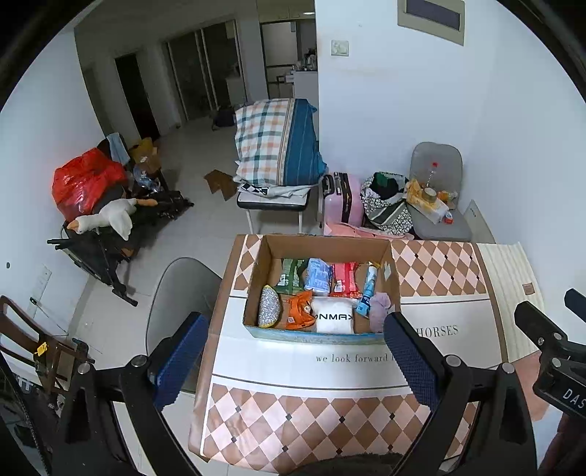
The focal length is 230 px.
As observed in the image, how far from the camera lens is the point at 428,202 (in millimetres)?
1152

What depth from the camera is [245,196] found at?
1382 mm

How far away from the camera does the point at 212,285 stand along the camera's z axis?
27.53 inches

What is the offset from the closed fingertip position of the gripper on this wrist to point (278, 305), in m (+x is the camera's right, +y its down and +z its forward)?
(-0.042, 0.110, 0.436)

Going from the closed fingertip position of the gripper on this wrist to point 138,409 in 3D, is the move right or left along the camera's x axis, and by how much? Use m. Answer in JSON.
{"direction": "left", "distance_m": 0.050}

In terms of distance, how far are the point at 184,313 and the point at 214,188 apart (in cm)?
179.5

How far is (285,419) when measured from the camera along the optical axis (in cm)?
41.6

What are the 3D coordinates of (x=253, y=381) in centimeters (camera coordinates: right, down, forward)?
(-10.0, 32.8, 48.0)

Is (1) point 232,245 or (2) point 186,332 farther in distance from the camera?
(1) point 232,245

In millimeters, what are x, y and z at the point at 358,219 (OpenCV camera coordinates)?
(379, -178, 1300)

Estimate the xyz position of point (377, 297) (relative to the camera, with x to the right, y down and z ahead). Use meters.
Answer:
(0.205, 0.119, 0.519)

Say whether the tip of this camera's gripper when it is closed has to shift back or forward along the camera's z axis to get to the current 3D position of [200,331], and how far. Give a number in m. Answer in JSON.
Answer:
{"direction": "back", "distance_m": 0.027}

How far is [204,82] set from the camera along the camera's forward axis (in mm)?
3196

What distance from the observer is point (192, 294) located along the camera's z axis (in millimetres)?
609

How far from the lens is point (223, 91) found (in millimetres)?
3387

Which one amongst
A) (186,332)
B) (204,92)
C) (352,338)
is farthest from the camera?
(204,92)

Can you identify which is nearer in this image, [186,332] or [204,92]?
[186,332]

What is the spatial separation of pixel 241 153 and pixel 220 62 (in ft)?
11.054

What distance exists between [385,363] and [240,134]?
1427mm

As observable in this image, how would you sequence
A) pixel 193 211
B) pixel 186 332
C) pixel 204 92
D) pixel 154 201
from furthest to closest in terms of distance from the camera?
pixel 204 92, pixel 193 211, pixel 154 201, pixel 186 332

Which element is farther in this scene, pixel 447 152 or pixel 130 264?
pixel 130 264

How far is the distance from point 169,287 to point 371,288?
1.792ft

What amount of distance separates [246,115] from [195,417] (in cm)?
155.8

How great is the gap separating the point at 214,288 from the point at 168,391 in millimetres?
676

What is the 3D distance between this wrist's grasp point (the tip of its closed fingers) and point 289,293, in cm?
46.7

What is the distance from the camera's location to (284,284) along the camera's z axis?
58.8 centimetres

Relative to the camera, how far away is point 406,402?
1.345 feet
